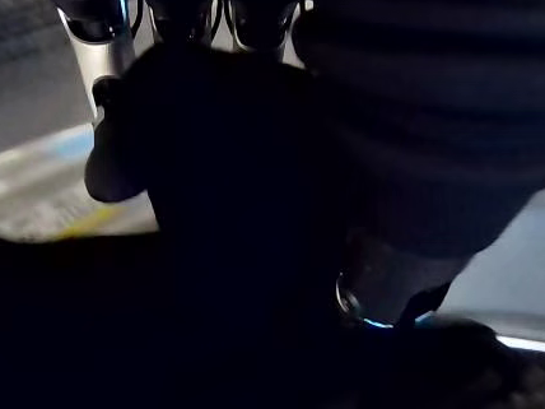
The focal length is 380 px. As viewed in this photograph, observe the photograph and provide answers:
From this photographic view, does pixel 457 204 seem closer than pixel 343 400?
Yes

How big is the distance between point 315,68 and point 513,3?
0.027 meters

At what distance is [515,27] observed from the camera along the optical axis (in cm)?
4.6

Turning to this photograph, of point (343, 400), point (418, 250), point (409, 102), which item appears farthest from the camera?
point (343, 400)

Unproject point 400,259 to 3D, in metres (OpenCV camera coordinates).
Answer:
(0.025, 0.010, 0.076)

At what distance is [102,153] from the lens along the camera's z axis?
0.097 meters

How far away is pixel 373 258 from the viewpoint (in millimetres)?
80

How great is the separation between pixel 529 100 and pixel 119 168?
8.4cm

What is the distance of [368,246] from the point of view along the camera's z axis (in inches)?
3.10

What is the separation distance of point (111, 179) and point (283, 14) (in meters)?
0.065

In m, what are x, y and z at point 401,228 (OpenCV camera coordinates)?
(0.023, 0.004, 0.070)

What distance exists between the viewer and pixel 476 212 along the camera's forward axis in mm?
65

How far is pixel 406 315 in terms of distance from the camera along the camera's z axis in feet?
0.299

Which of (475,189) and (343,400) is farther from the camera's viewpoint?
(343,400)

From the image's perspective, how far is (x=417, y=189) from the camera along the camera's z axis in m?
0.061

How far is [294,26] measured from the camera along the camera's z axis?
0.067m

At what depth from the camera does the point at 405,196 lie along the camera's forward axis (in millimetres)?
63

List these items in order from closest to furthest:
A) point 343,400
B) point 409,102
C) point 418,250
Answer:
point 409,102 < point 418,250 < point 343,400

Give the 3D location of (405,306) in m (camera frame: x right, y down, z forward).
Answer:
(0.029, 0.022, 0.088)

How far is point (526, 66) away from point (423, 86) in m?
0.013

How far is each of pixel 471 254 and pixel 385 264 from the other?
16mm

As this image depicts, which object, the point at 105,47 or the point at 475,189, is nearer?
the point at 475,189
